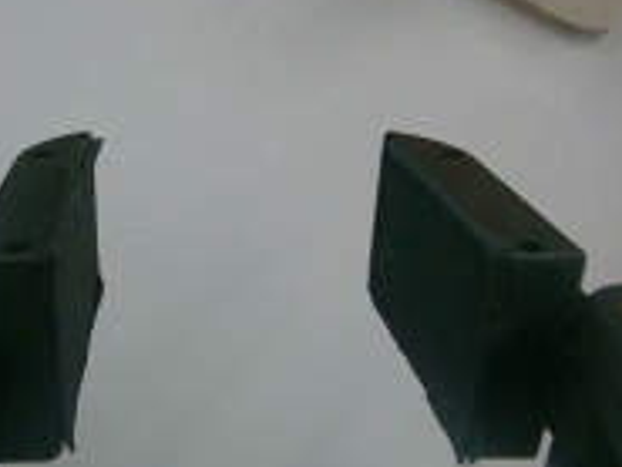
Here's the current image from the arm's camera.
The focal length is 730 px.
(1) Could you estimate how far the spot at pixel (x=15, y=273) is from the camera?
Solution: Close to 75 mm.
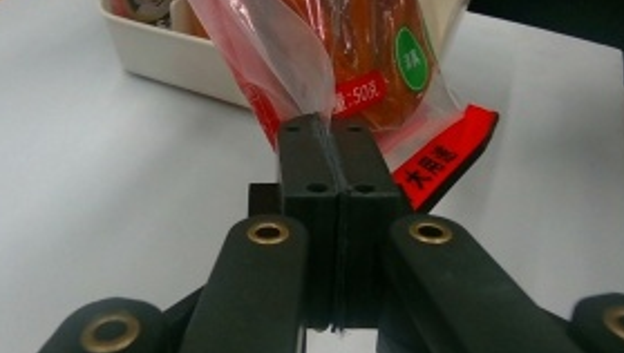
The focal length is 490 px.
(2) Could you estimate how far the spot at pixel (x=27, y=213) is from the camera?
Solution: Close to 251 mm.
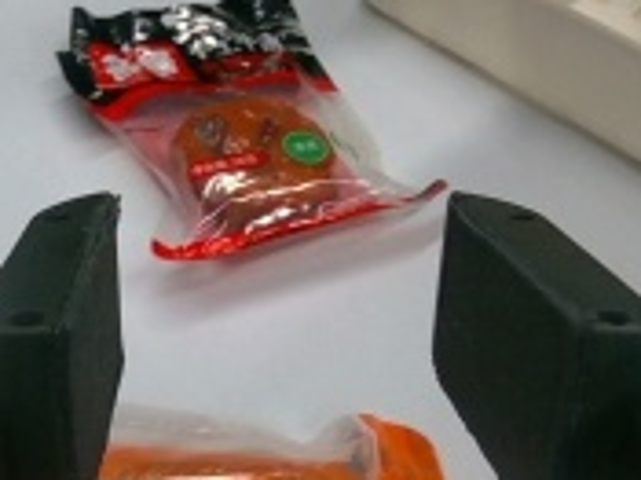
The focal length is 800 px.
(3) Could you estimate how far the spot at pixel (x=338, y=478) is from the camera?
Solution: Close to 208 mm.
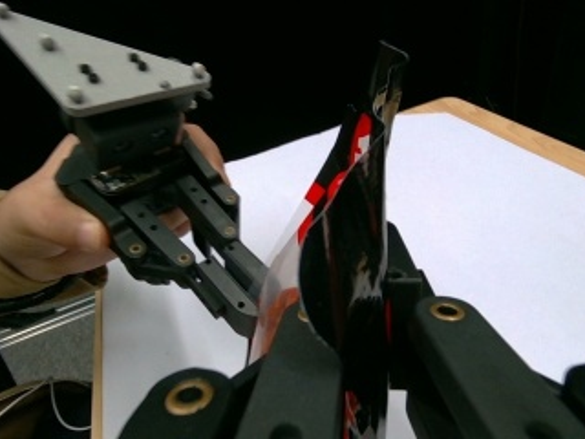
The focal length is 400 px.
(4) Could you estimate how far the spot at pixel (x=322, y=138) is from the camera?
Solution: Close to 586 mm.
